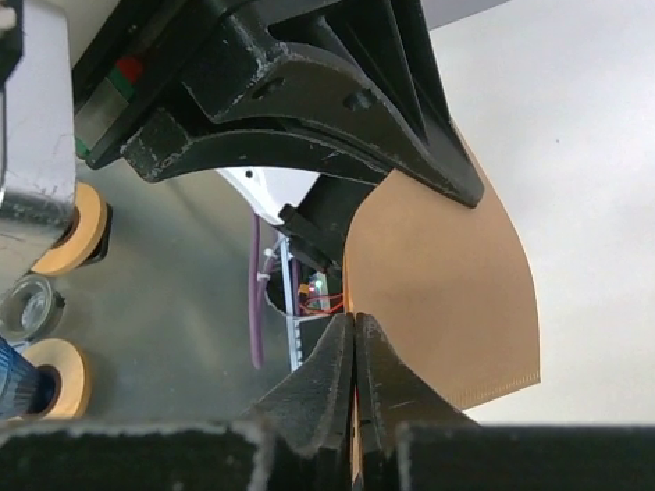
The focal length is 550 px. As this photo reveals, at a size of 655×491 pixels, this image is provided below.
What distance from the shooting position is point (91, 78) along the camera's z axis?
120mm

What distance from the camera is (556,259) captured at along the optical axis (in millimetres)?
476

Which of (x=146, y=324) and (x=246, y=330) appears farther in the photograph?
(x=146, y=324)

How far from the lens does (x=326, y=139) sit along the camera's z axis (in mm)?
152

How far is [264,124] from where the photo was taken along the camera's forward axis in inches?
5.45

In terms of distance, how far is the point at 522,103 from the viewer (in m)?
0.551

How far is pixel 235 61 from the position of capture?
0.107 m

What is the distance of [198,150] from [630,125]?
1.622 feet

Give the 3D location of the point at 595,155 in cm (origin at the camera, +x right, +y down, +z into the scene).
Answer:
(25.3, -8.5, 50.1)

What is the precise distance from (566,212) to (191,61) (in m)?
0.453

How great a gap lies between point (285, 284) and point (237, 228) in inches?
3.78

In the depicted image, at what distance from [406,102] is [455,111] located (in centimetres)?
43.3

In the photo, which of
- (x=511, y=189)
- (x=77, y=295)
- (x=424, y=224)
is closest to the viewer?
(x=424, y=224)

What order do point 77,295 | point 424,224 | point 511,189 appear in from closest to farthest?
1. point 424,224
2. point 511,189
3. point 77,295

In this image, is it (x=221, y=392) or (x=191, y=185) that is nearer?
(x=221, y=392)

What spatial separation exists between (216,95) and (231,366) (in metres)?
0.470

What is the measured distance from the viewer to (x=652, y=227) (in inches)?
17.94

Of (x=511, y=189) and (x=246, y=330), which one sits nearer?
(x=511, y=189)

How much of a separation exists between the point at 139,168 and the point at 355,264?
0.222ft

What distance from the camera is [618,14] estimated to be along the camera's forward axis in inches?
21.68

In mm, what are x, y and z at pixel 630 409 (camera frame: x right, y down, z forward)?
(239, 129, 408)

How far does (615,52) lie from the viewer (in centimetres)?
53.5

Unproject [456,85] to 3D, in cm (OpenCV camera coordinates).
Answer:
(14.1, -17.4, 59.1)
